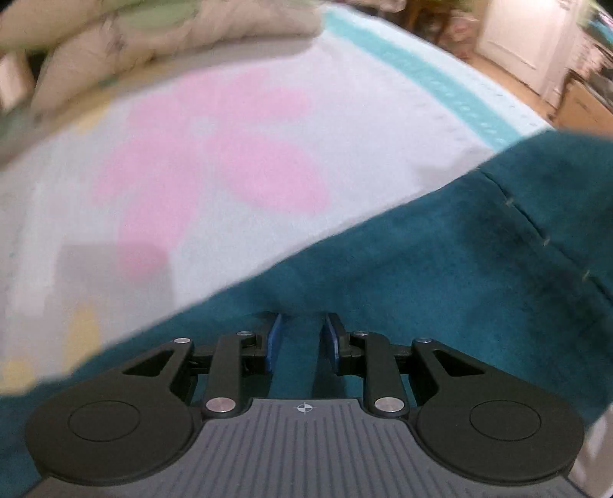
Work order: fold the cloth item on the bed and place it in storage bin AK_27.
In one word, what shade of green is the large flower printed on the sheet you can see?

Pink

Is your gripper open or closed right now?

Partly open

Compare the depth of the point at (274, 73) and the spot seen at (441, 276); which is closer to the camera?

Comparing the point at (274, 73) with the spot seen at (441, 276), the nearer to the camera is the spot seen at (441, 276).

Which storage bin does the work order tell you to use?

Bin AK_27

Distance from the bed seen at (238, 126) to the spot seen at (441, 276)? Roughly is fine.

The bed seen at (238, 126) lies at a distance from the spot seen at (441, 276) of about 0.18 meters.

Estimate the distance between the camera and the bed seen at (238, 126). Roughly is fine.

From where the picture was taken, the bed seen at (238, 126) is about 0.20 meters away.

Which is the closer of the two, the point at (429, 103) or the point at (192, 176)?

Between the point at (429, 103) and the point at (192, 176), the one closer to the camera is the point at (192, 176).

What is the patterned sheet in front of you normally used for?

It is used to cover a mattress so someone can sleep on it.

